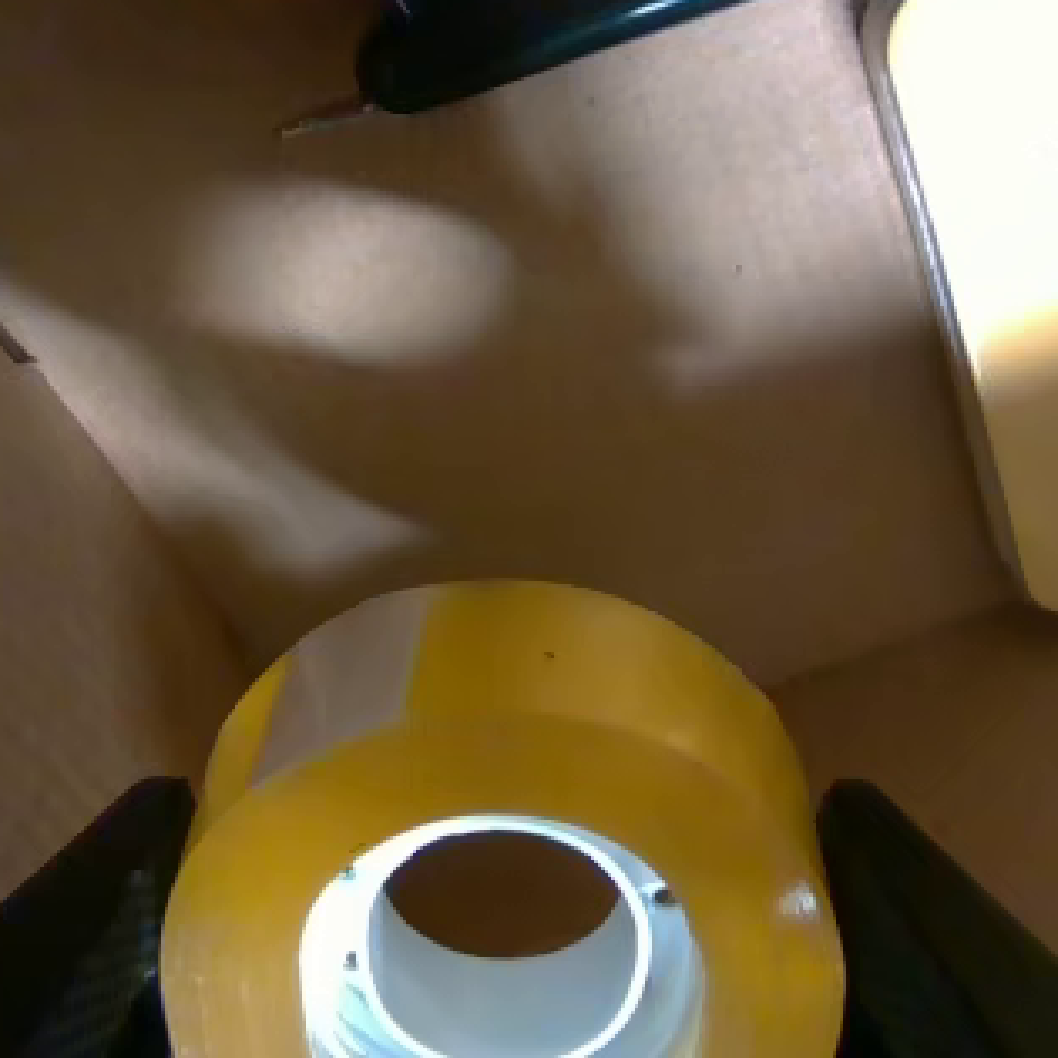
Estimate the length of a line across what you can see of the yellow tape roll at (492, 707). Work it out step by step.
Real span ≈ 4.2 cm
Edge pixels: (199, 819), (807, 819)
Span in the image = 807 − 199 = 608 px
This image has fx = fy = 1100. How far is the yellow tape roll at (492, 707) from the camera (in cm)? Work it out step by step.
Depth = focal length × real span ÷ span in the image = 1100 × 4.2 ÷ 608 = 7.6 cm
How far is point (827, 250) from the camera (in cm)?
12.2
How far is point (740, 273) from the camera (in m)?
0.124
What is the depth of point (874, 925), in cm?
7.6
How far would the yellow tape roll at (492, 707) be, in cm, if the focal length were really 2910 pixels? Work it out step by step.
Depth = focal length × real span ÷ span in the image = 2910 × 4.2 ÷ 608 = 20.1 cm
